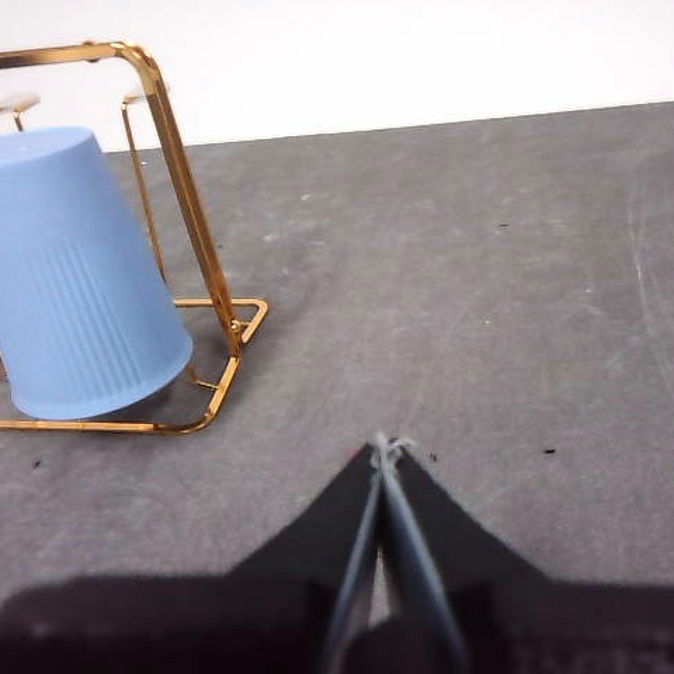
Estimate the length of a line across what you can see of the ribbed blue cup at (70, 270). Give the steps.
Actual span: about 11.9 cm
Edge pixels: (26, 131), (114, 408)
Span in pixels = sqrt((114 - 26)^2 + (408 - 131)^2) = 291 px
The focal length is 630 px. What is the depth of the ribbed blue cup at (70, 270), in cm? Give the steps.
Depth = focal length * actual span / span in pixels = 630 * 11.9 / 291 = 25.8 cm
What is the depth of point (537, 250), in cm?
44.3
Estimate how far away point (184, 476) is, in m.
0.295
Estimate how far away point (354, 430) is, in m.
0.310
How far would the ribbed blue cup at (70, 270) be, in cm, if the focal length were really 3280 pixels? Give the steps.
Depth = focal length * actual span / span in pixels = 3280 * 11.9 / 291 = 134.1 cm
